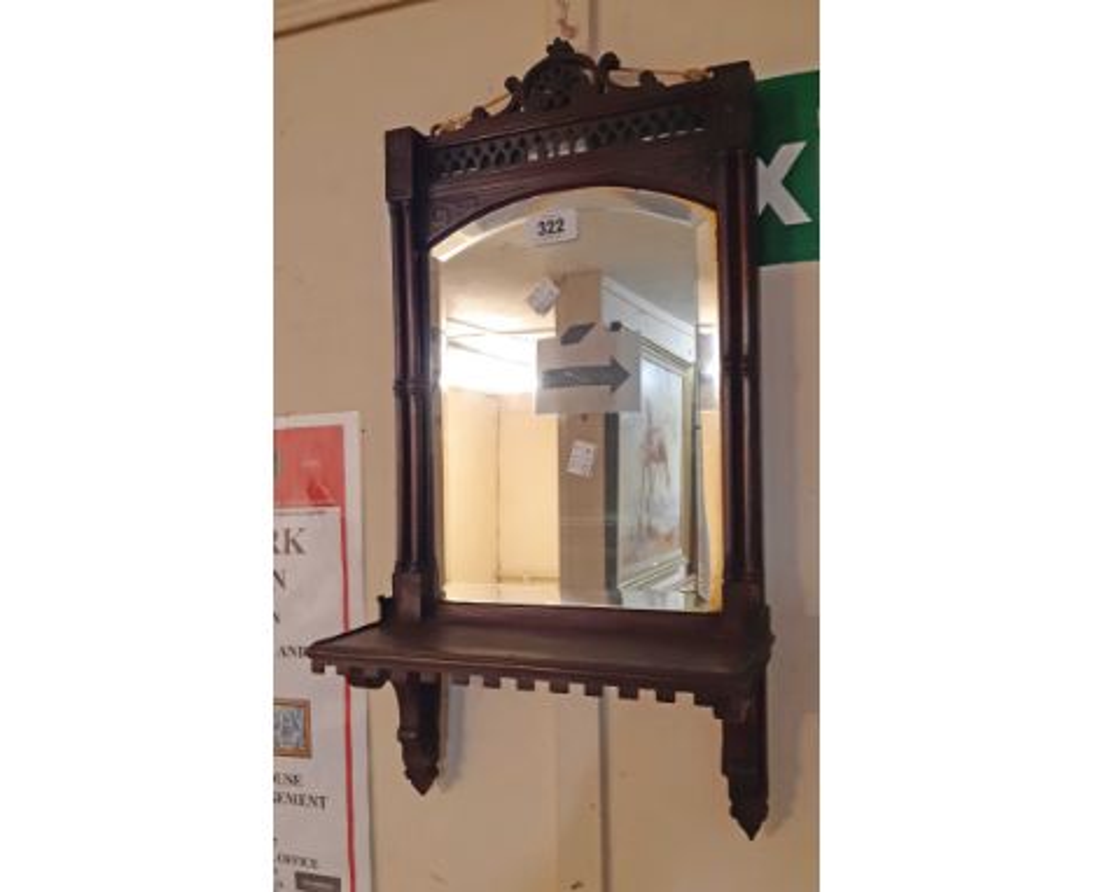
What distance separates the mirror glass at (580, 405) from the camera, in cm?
77.2
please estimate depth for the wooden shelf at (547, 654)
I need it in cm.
66.7
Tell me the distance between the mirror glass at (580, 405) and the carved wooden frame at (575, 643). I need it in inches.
7.7
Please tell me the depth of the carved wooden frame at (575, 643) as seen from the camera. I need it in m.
0.703
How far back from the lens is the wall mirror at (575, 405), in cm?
77.3
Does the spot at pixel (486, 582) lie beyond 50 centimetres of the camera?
Yep
